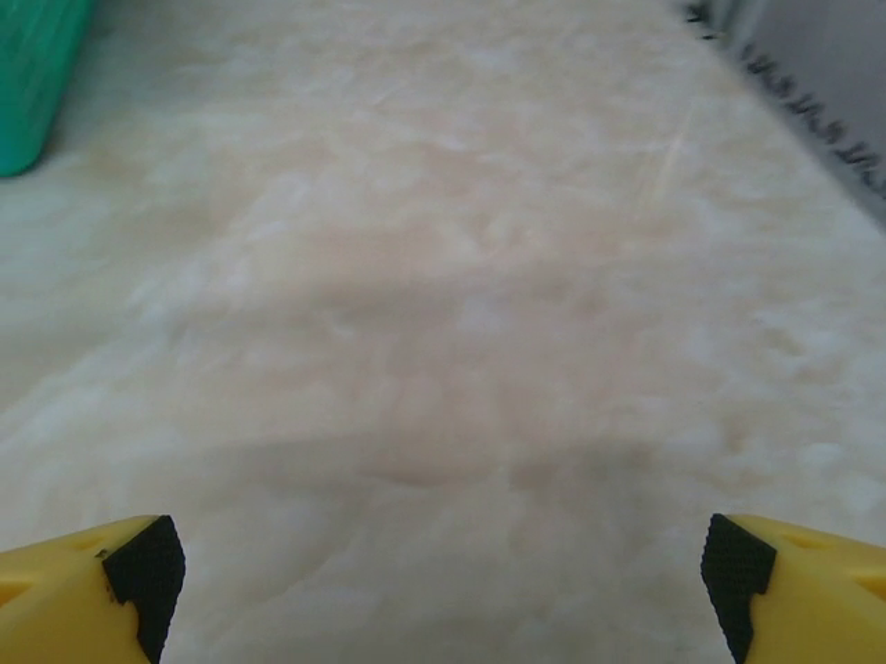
end effector approach offset of the basket located at [42, 31]: 21.5 cm
tool-frame planar end effector move to the basket located at [42, 31]: left 18.3 cm and up 9.1 cm
